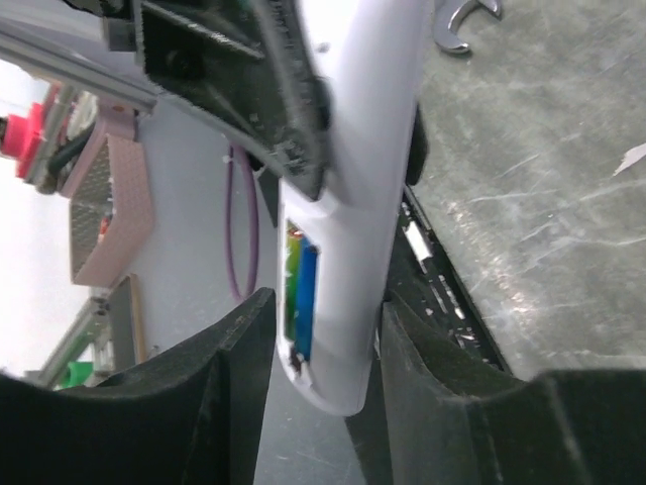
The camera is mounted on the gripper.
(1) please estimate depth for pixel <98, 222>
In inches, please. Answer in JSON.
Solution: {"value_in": 29.5}
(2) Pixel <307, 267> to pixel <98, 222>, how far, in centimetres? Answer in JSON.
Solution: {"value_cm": 72.4}
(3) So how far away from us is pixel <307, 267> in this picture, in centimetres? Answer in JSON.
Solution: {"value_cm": 13.1}
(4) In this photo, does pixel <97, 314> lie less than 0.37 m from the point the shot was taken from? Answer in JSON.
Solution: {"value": false}
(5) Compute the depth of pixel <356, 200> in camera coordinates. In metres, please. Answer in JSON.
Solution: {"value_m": 0.110}
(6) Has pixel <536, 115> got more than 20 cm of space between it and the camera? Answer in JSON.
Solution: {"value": true}
